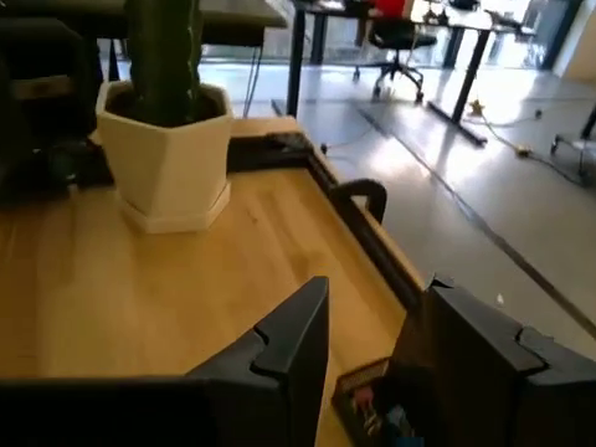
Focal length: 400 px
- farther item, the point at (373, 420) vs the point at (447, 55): point at (447, 55)
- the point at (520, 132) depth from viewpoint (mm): 3173
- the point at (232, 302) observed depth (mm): 409
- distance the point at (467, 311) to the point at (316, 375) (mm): 34
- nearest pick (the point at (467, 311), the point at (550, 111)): point at (467, 311)
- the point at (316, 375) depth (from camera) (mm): 83
